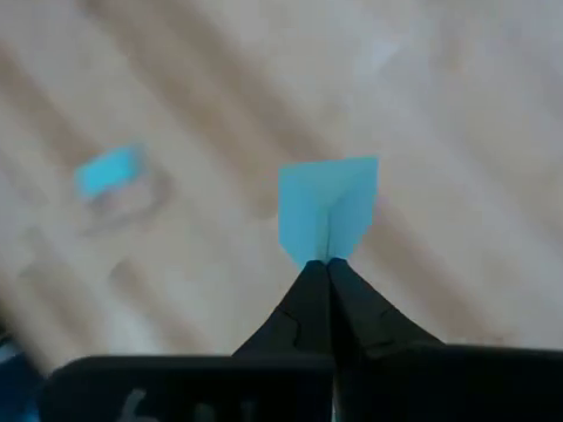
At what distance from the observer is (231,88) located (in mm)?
333

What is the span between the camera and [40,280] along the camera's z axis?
0.419 meters

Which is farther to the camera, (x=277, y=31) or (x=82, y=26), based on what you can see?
(x=82, y=26)

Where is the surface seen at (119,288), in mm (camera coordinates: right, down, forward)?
(-168, 81, 393)

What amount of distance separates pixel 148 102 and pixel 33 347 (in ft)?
1.035

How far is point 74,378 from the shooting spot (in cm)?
3.5

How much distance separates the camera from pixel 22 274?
16.70 inches

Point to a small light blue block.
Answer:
(326, 205)

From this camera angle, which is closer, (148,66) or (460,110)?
(460,110)

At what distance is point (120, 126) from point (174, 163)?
0.068 meters

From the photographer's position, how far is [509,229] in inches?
11.48

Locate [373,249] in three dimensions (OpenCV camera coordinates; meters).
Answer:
(0.077, 0.032, 0.321)

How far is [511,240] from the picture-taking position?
11.50 inches

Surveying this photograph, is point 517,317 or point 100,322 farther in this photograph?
point 100,322

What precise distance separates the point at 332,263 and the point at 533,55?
26.9 centimetres

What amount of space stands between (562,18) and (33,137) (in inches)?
18.84

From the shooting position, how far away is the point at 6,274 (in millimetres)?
430

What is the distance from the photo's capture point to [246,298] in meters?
0.357
